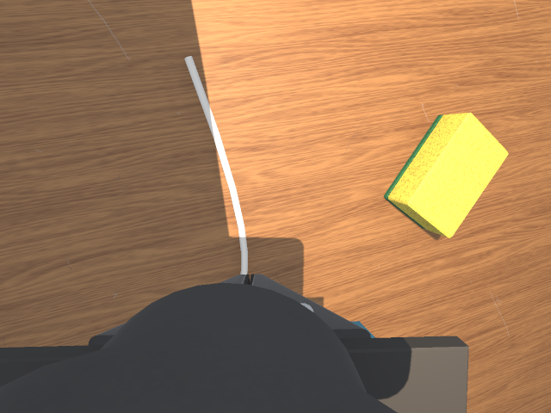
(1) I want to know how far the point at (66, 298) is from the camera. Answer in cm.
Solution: Approx. 26.7 centimeters.
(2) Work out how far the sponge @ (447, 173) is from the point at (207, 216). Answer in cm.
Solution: Approx. 21.8 centimeters.
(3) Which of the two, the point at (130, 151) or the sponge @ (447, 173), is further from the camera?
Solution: The sponge @ (447, 173).
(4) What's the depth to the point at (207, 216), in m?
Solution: Approx. 0.285 meters.
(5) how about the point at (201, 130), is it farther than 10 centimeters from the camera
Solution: Yep.
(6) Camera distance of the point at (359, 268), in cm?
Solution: Approx. 33.9 centimeters.
